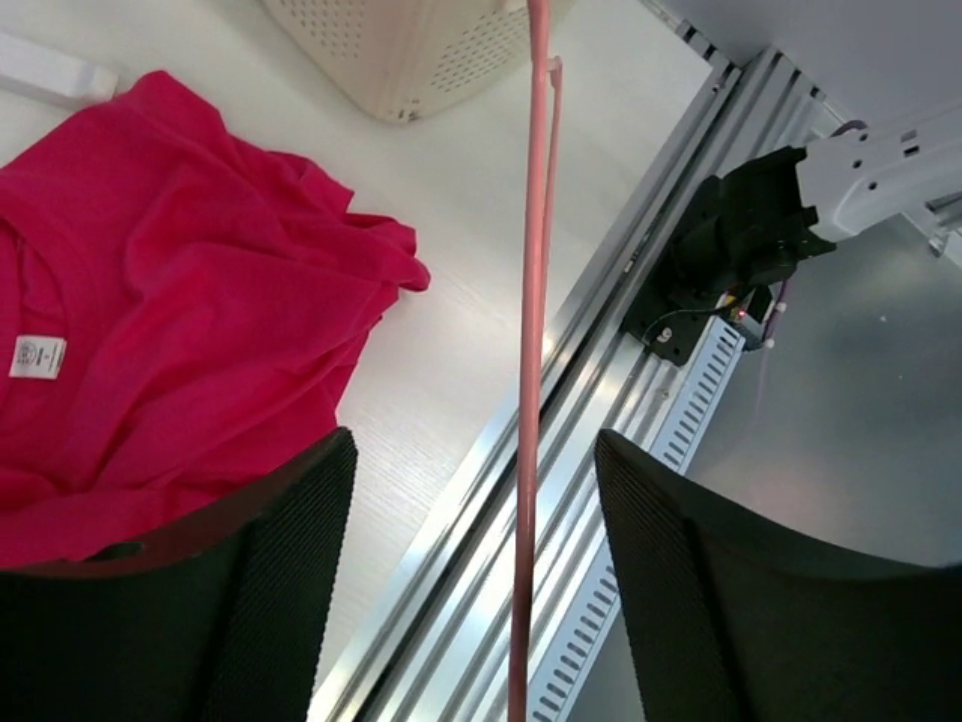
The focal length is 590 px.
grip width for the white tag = 1.1 in
